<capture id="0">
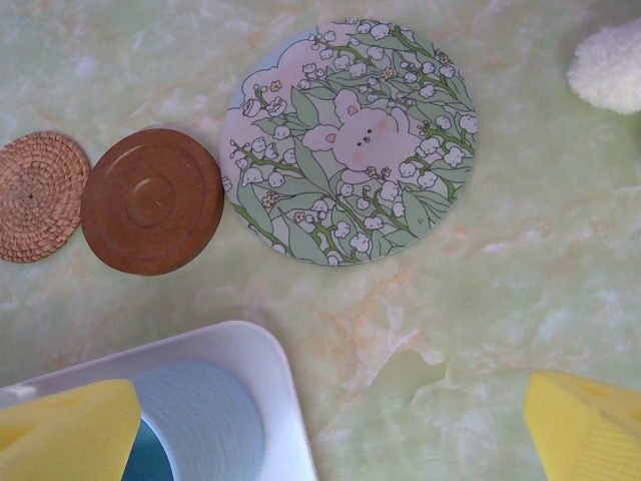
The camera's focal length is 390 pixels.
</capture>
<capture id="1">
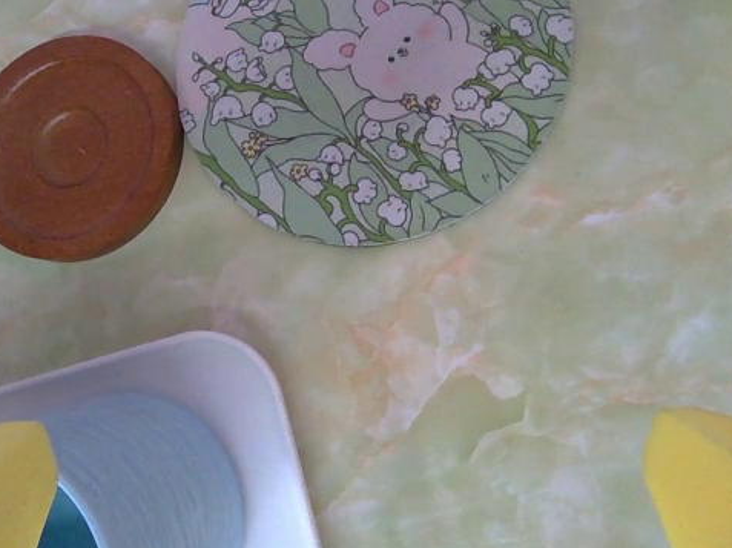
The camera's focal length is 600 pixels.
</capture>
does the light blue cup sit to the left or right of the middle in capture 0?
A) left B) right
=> A
